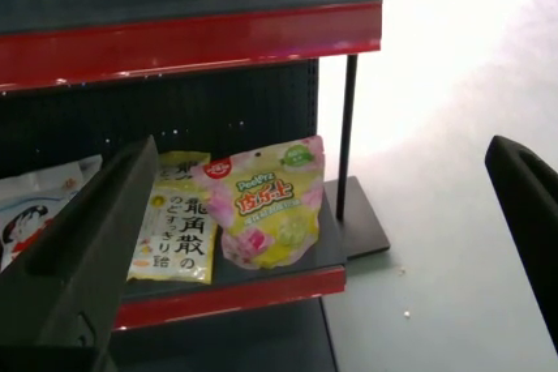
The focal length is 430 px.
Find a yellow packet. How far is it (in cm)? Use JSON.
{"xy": [264, 184], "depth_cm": 58.4}
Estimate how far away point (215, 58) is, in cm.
35.2
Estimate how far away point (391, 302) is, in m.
1.235
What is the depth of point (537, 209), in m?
0.098
